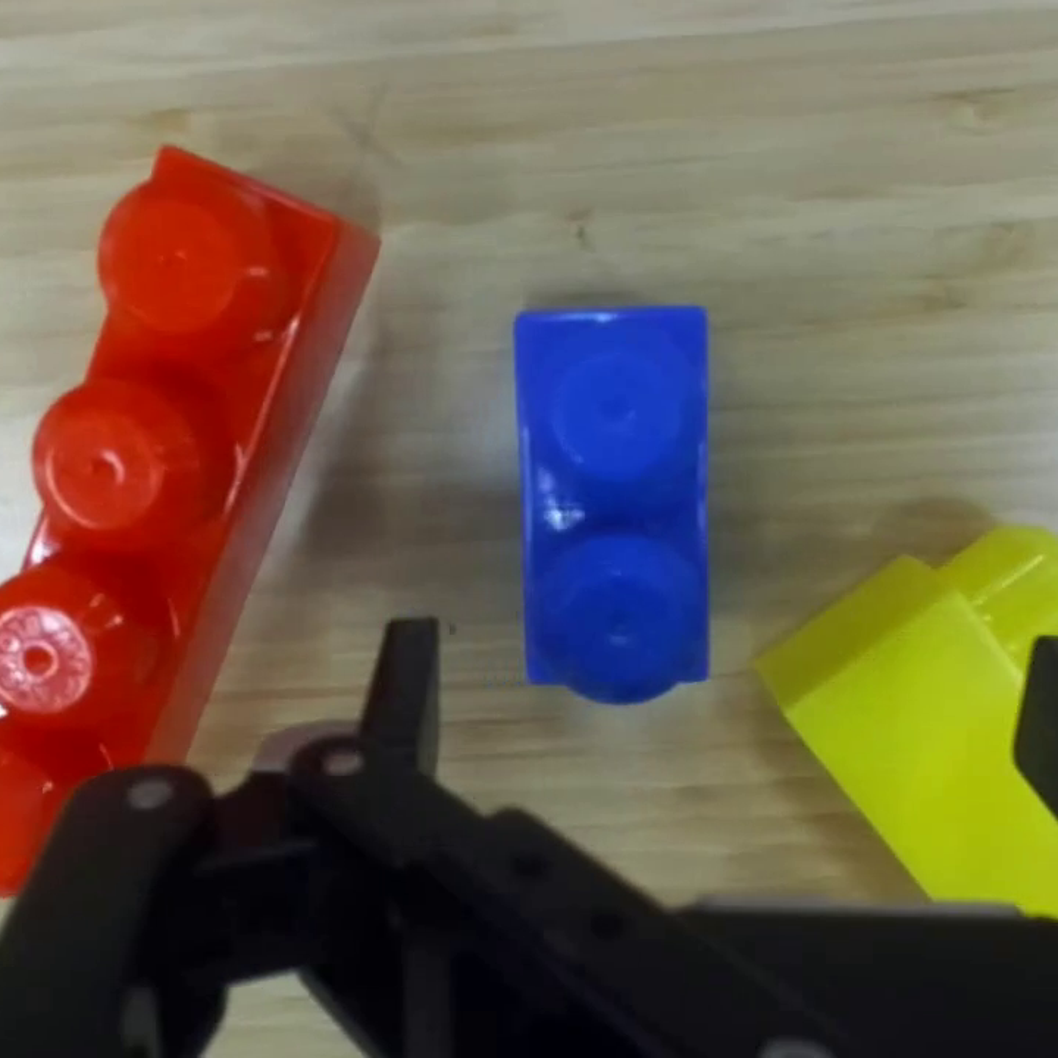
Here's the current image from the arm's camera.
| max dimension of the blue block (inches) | 2.3 |
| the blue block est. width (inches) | 1.1 |
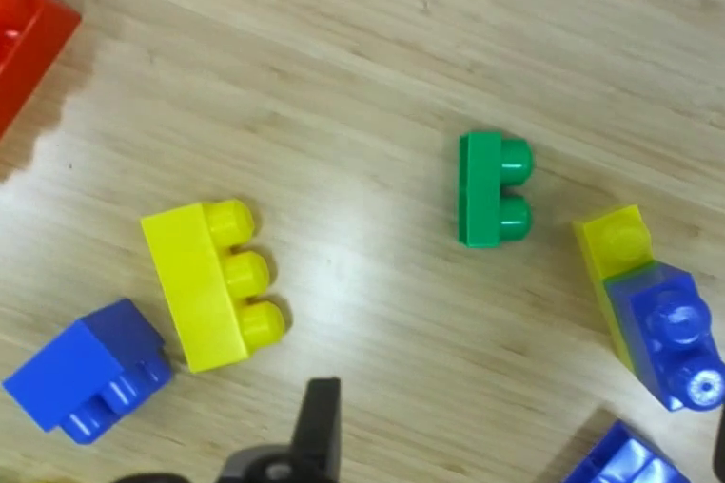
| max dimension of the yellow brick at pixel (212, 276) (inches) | 3.8 |
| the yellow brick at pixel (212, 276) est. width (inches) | 2.5 |
